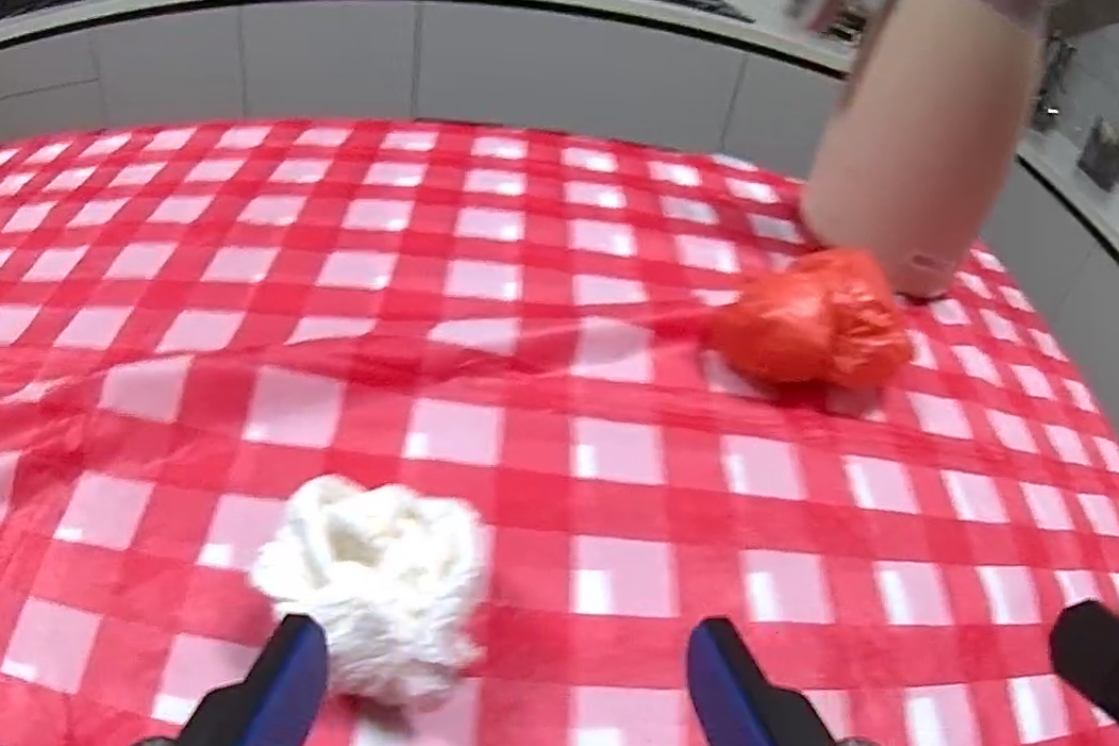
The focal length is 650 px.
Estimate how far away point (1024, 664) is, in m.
0.200
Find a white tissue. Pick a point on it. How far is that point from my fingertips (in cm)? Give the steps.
Where the fingertips would meet: pixel (498, 628), depth ≈ 13.1 cm
White tissue: pixel (387, 567), depth ≈ 16.4 cm
Forward = object depth - fingertip depth = 16.4 - 13.1 = 3.3 cm
Right of the fingertips ≈ -2.8 cm
Down from the fingertips ≈ -0.7 cm
Distance = √(forward² + right² + down²) = √(3.3² + (-2.8)² + (-0.7)²) = 4.4 cm
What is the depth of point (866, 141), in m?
0.316
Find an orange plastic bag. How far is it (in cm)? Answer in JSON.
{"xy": [824, 317], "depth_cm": 26.2}
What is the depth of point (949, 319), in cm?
35.8
